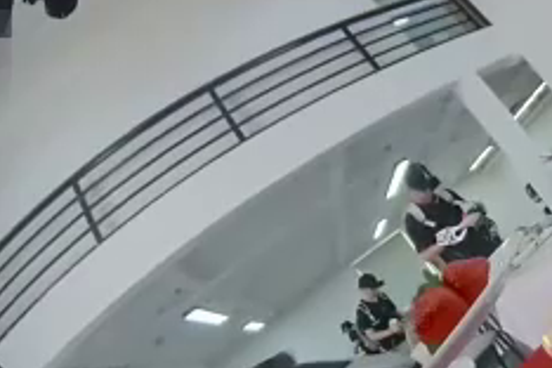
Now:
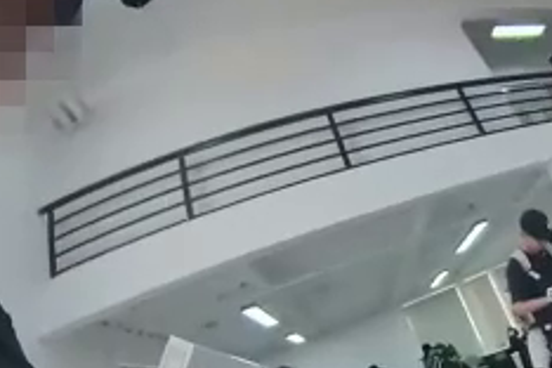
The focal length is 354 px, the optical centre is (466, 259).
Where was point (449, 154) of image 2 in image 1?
[346, 99]
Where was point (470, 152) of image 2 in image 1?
[369, 91]
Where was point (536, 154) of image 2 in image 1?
[440, 78]
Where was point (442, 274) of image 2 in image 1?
[381, 223]
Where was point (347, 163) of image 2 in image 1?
[241, 136]
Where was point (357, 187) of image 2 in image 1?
[257, 158]
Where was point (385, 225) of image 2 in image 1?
[301, 189]
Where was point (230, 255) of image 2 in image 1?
[149, 267]
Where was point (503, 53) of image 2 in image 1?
out of view
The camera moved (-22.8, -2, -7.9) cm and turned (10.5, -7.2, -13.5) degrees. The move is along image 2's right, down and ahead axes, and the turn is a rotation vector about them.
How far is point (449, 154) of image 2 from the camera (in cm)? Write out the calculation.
In image 1: (346, 99)
Lens distortion: too large to triangulate
Depth ≈ 337.1 cm
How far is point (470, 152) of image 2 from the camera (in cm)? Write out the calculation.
In image 1: (369, 91)
Lens distortion: too large to triangulate
Depth ≈ 344.2 cm
